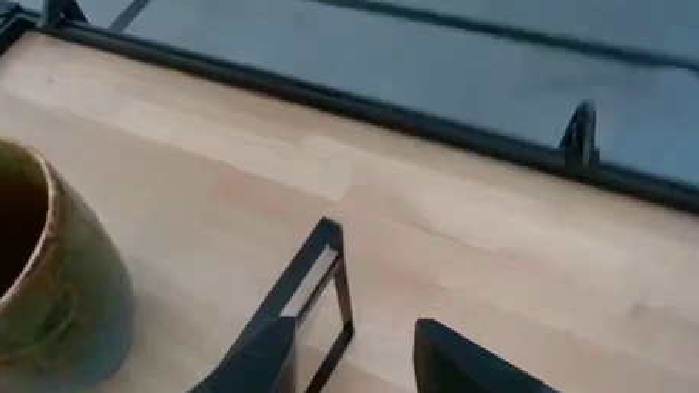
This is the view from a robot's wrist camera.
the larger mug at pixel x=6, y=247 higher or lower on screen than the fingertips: Higher
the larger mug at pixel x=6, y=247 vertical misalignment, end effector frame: Down 2.3 centimetres
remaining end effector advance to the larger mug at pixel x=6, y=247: 12.2 centimetres
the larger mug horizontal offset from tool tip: Left 15.6 centimetres
